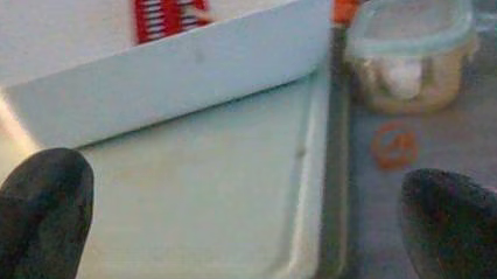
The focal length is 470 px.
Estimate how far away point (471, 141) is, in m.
0.20
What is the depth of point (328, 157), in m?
0.19
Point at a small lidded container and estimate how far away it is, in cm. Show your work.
Location: (412, 44)
Endpoints: (348, 62), (476, 44)
Span in the image = √((476 - 348)² + (62 - 44)²) = 129 px
Physical span ≈ 5.9 cm
Distance from the camera = focal length · physical span / span in the image = 470 · 5.9 / 129 = 21.5 cm
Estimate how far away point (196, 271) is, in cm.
14.5
